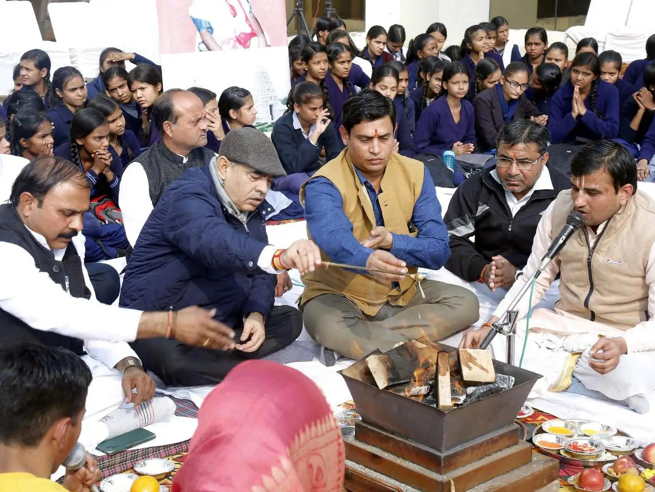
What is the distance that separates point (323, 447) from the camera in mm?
1541

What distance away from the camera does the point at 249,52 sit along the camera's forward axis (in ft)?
26.6

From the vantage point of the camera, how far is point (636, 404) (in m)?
3.26

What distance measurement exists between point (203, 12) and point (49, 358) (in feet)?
21.1

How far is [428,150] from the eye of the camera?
24.2ft

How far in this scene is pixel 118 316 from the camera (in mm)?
2718

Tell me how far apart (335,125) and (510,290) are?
4.37 m

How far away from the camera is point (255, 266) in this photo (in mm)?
3150

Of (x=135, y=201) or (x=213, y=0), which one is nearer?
(x=135, y=201)

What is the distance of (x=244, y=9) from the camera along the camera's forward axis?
812cm

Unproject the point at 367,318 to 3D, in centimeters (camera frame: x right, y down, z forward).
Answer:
(19, 35, 393)

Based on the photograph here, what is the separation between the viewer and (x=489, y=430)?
256 centimetres

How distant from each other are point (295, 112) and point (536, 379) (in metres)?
4.18

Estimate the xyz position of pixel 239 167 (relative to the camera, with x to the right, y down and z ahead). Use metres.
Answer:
(-0.37, -0.32, 3.36)

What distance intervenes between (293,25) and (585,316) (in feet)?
46.9

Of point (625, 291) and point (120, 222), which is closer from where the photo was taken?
point (625, 291)

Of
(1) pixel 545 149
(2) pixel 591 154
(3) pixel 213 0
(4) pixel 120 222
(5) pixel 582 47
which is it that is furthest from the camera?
(5) pixel 582 47

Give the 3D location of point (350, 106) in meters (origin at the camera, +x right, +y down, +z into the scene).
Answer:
(0.10, -0.64, 3.73)

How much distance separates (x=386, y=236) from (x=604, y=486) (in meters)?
1.43

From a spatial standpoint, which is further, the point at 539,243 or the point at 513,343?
the point at 539,243

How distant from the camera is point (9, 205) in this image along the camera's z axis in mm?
2747

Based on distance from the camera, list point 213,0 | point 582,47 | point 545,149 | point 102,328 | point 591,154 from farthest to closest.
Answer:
point 582,47 → point 213,0 → point 545,149 → point 591,154 → point 102,328

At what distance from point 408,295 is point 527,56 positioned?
6.74 meters
